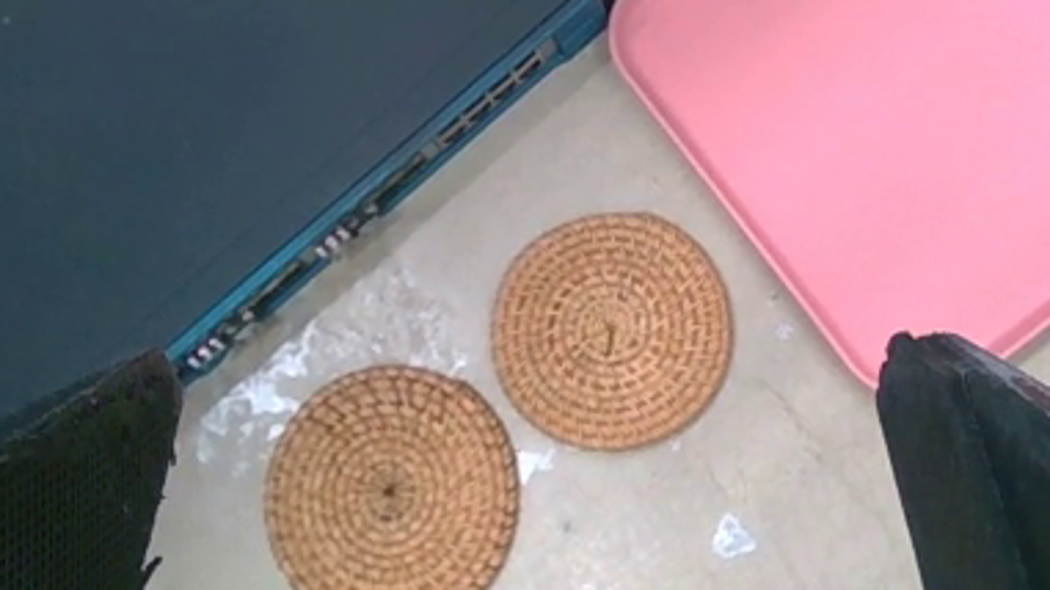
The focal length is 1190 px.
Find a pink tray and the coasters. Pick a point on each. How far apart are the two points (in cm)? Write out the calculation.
Pink tray: at (968, 45), depth ~ 50.2 cm
Coasters: at (613, 329), depth ~ 49.1 cm
Gap in the image plane ~ 19.2 cm
Depth gap = 50.2 - 49.1 = 1.1 cm
Distance = sqrt(gap in the image plane**2 + depth gap**2) = sqrt(19.2**2 + 1.1**2) = 19.2 cm
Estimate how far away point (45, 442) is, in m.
0.111
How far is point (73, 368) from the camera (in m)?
0.476
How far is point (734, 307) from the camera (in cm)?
49.1
